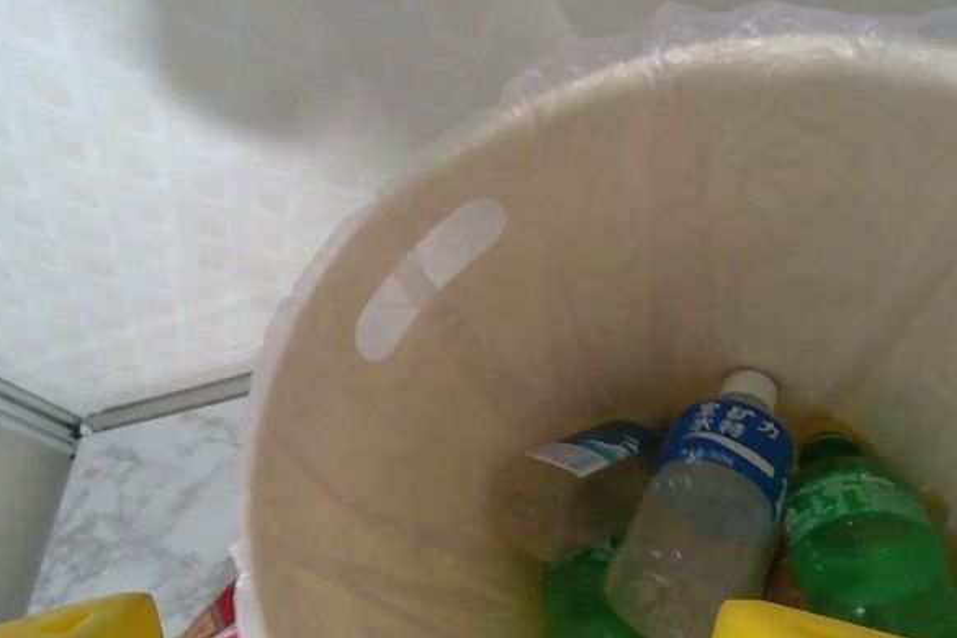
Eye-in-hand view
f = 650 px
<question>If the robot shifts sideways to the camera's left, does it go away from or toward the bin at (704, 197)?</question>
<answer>away from</answer>
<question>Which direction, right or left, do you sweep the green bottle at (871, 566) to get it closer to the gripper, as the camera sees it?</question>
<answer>left</answer>
